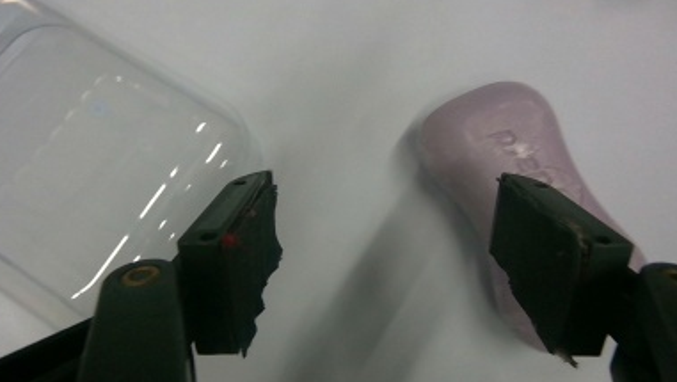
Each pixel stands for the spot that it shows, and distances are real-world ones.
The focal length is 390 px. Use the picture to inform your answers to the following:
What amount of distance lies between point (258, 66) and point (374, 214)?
8.2cm

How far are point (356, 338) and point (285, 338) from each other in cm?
2.6

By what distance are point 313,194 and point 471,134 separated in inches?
2.54

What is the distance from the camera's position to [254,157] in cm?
15.9

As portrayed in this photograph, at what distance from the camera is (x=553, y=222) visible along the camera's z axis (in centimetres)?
7.6

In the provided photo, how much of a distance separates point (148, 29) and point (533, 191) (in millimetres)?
174

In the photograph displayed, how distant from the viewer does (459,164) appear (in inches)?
5.08

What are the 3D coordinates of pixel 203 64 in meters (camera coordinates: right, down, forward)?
(-0.059, -0.056, 0.170)

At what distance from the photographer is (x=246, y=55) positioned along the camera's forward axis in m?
0.171

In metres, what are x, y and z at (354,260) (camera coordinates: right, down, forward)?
(0.006, 0.027, 0.149)

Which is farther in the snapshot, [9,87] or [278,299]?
[9,87]

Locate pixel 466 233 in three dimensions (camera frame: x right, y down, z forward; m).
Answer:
(0.050, 0.017, 0.150)

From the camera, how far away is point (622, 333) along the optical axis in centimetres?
6.6

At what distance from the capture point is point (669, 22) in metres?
0.164

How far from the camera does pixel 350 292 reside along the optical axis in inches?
5.75

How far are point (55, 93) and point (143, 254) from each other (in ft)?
0.275

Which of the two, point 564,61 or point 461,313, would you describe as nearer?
point 461,313

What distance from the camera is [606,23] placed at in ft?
0.549

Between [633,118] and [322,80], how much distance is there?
13.4cm

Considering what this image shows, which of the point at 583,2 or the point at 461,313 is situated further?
the point at 583,2

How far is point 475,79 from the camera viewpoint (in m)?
0.167
